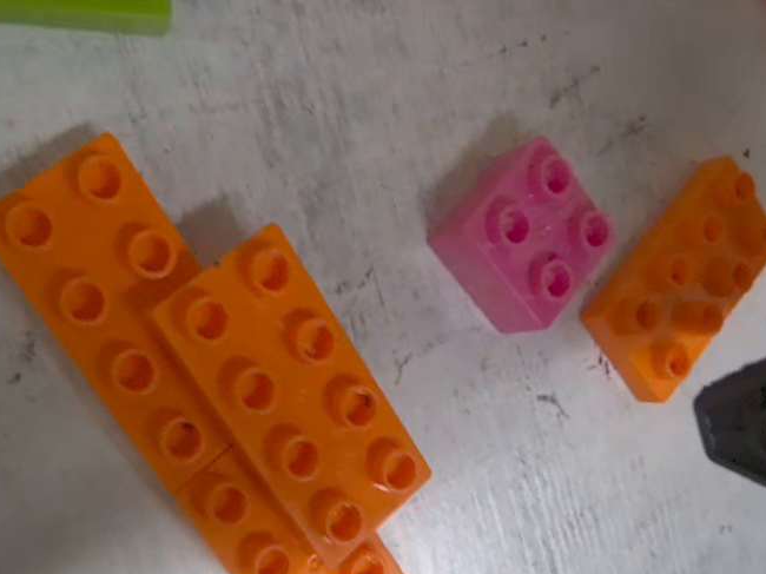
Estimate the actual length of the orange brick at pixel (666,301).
2.5 in.

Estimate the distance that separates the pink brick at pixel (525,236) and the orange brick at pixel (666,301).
2.2 in.

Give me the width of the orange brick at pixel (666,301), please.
1.3 in.

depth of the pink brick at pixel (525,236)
7.1 in.

